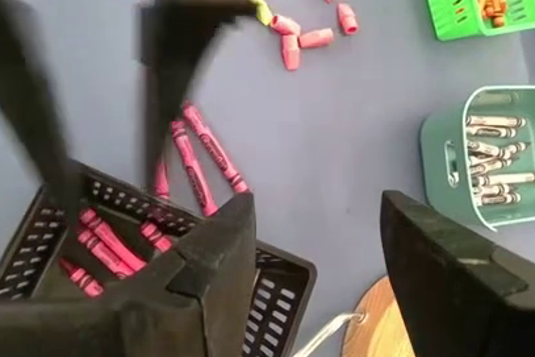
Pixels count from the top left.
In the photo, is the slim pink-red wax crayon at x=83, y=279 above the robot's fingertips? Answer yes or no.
No
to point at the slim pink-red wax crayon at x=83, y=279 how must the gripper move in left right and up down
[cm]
Left 12.4 centimeters, then down 10.6 centimeters
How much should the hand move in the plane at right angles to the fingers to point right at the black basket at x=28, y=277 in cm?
Left 14.3 centimeters, then down 8.9 centimeters
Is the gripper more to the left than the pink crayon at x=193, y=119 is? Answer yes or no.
No
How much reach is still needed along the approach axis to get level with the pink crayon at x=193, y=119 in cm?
17.5 centimeters
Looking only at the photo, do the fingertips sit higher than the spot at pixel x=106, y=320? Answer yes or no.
Yes
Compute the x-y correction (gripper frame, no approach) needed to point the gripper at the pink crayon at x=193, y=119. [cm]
Left 6.5 centimeters, then down 2.7 centimeters
